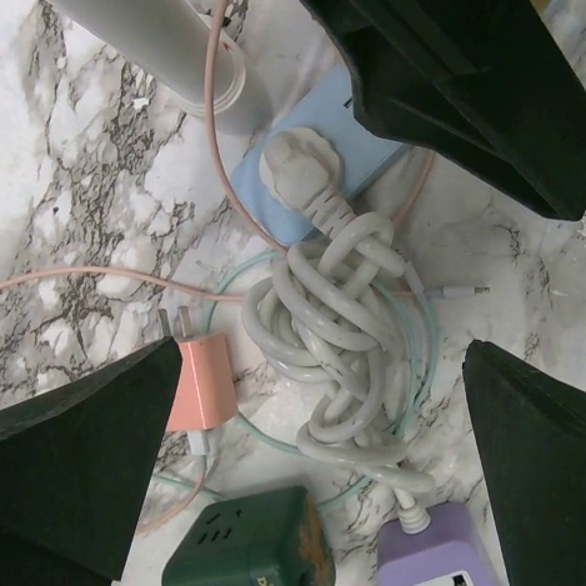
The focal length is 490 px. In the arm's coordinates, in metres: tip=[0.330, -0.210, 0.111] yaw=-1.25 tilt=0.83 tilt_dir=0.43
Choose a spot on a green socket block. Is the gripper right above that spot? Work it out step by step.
Green socket block: at (264, 539)
Spot straight below the gripper: (338, 338)
Offset right in the image ≈ -0.036 m
Offset up in the image ≈ -0.092 m
Image right, in the arm's axes = (cos(yaw), sin(yaw)) = (cos(-1.25), sin(-1.25)) = (0.315, -0.949)
Image up, in the arm's axes = (-sin(yaw), cos(yaw)) = (0.949, 0.315)
Move = offset right * image right + offset up * image up = -0.036 * (0.315, -0.949) + (-0.092) * (0.949, 0.315) = (-0.099, 0.005) m
Goal = tip + move = (0.330, -0.210) + (-0.099, 0.005) = (0.231, -0.205) m
Length of the move = sqrt((-0.099)^2 + 0.005^2) = 0.099 m
Lined up (within 0.02 m)? 0.099 >= 0.02, so no
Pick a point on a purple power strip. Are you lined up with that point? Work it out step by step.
Purple power strip: at (445, 555)
Spot straight below the gripper: (338, 338)
Offset right in the image ≈ 0.043 m
Offset up in the image ≈ -0.102 m
Image right, in the arm's axes = (cos(yaw), sin(yaw)) = (cos(-1.25), sin(-1.25)) = (0.315, -0.949)
Image up, in the arm's axes = (-sin(yaw), cos(yaw)) = (0.949, 0.315)
Move = offset right * image right + offset up * image up = 0.043 * (0.315, -0.949) + (-0.102) * (0.949, 0.315) = (-0.083, -0.073) m
Goal = tip + move = (0.330, -0.210) + (-0.083, -0.073) = (0.247, -0.283) m
Length of the move = sqrt((-0.083)^2 + (-0.073)^2) = 0.111 m
Lined up (within 0.02 m)? 0.111 >= 0.02, so no
